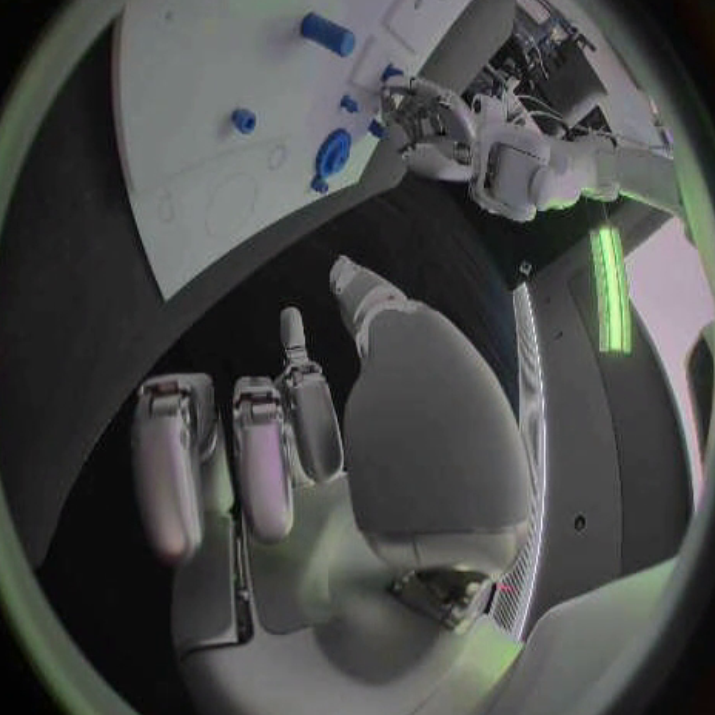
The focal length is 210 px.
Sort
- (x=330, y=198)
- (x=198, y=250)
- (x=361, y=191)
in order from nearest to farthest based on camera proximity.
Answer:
(x=198, y=250) < (x=330, y=198) < (x=361, y=191)

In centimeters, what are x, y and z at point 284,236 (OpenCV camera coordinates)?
(-12.4, -16.6, 31.8)

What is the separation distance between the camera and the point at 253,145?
0.13 metres

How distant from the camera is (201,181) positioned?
4.34 inches

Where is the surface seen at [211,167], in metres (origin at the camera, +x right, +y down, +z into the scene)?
(-0.112, -0.120, 0.111)

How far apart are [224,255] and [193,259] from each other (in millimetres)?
57

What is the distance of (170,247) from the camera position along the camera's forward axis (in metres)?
0.12

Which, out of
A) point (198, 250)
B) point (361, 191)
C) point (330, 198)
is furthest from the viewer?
point (361, 191)

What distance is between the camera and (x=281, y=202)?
9.05 inches

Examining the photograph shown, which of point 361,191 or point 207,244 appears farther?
point 361,191

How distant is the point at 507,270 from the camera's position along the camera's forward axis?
2198 mm

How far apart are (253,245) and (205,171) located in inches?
5.98

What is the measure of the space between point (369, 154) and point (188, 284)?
1.160ft

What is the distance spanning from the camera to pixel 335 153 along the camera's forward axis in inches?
8.63

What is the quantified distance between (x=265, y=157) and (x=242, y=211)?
0.05m

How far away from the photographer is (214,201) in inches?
5.42

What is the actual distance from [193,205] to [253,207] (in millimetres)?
81

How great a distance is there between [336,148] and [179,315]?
0.26m

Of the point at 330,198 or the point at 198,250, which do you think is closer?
the point at 198,250

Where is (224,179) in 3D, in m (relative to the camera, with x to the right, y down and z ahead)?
(-0.113, -0.123, 0.130)

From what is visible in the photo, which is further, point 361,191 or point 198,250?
point 361,191

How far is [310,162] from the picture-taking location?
0.22 meters

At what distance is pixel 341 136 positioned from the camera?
20.6 centimetres
